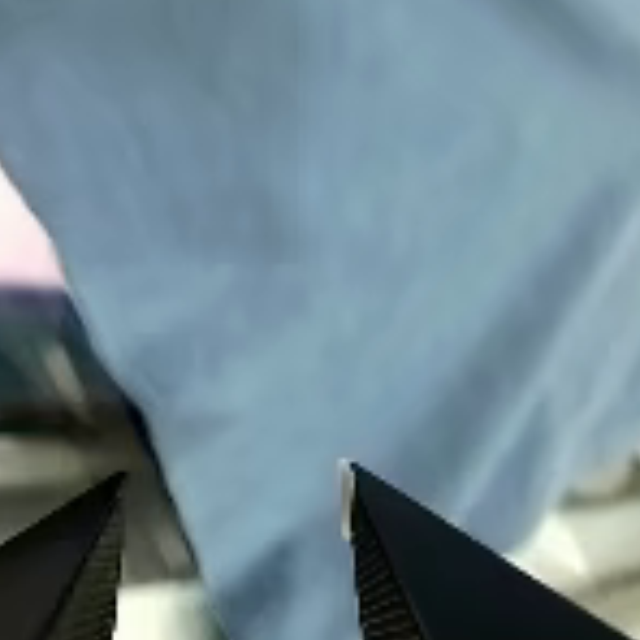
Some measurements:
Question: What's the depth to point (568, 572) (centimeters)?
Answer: 37.1 centimeters

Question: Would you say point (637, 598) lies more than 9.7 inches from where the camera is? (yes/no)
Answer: yes

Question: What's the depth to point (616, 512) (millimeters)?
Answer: 365 millimeters

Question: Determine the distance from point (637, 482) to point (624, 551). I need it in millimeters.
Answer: 41 millimeters

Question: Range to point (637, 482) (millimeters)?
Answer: 363 millimeters

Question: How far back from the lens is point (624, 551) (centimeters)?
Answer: 39.1 centimeters

